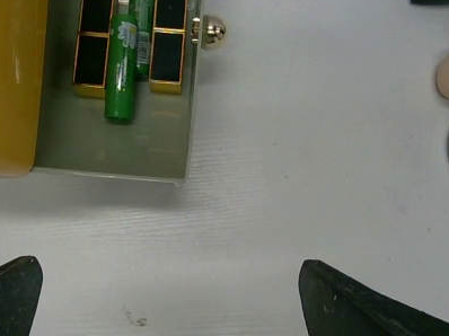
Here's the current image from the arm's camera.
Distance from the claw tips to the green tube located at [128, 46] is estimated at 19.3 centimetres.
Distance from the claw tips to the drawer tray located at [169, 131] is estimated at 18.5 centimetres.
